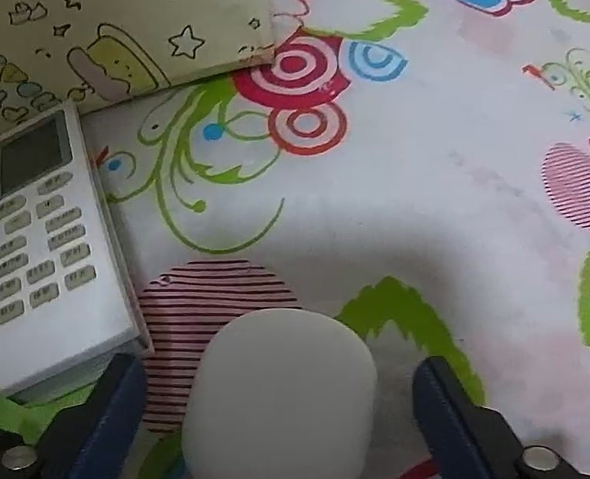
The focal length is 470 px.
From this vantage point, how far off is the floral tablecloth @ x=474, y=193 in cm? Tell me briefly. Around 15cm.
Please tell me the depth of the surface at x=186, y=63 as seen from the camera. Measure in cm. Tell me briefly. Roughly 18cm.
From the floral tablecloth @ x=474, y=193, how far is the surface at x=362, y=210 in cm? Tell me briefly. About 4cm apart.
